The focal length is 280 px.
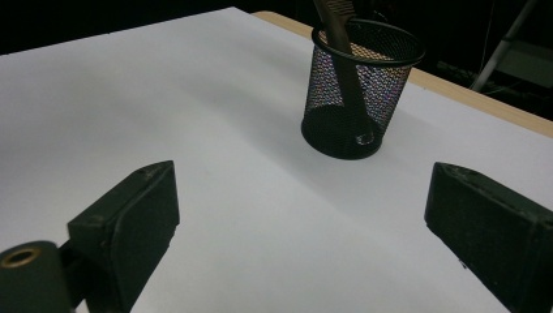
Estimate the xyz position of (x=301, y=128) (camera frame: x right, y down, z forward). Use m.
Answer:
(0.026, -0.028, 0.288)

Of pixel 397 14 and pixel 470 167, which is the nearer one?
pixel 470 167

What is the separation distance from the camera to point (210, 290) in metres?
0.173

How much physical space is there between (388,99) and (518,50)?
4.900 ft

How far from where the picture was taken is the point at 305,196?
0.756 feet

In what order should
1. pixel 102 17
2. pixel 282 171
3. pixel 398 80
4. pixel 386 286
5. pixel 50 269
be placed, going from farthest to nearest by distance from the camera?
pixel 102 17
pixel 282 171
pixel 398 80
pixel 386 286
pixel 50 269

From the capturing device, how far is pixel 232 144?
271 millimetres

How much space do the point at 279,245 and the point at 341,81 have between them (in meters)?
0.130

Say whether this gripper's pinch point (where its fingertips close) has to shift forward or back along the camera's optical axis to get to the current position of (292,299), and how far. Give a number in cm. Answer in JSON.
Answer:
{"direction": "forward", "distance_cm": 6.0}

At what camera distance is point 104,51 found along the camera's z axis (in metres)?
0.392

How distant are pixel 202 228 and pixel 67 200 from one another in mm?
108

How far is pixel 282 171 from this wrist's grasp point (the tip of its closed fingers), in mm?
137

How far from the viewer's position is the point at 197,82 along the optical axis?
0.347m

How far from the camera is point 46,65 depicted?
13.90 inches

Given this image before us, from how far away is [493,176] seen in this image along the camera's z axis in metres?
0.259

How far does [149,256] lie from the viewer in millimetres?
72

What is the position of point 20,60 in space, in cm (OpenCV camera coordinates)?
(-32.4, -12.1, 35.7)

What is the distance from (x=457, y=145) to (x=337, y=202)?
0.520 ft

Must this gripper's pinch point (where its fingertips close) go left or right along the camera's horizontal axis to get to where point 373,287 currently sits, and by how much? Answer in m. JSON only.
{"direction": "right", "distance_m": 0.053}

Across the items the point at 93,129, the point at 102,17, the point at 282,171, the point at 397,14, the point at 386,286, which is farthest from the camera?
the point at 397,14

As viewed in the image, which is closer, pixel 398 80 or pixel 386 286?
pixel 386 286

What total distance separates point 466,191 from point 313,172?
0.176 meters

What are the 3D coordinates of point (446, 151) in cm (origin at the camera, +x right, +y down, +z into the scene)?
(17.1, -0.4, 28.2)

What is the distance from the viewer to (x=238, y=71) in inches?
14.77

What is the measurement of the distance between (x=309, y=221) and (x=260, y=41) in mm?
338

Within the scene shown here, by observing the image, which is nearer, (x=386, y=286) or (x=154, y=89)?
(x=386, y=286)

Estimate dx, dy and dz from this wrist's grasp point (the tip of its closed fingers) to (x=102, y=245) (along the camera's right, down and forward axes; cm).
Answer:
(-4.3, 1.1, -5.6)
